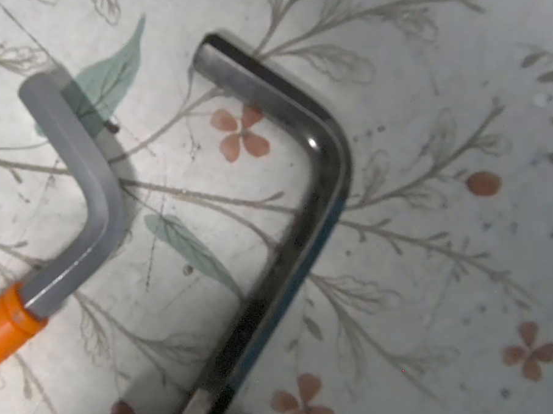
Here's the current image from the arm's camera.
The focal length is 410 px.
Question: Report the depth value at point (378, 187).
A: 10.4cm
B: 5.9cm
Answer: A

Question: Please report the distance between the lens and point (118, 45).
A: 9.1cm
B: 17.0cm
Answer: A

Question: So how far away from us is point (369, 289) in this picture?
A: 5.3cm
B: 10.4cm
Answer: B

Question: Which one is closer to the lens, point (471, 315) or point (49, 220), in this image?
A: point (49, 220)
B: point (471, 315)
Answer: A

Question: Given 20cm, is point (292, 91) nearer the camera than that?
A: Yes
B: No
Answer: A

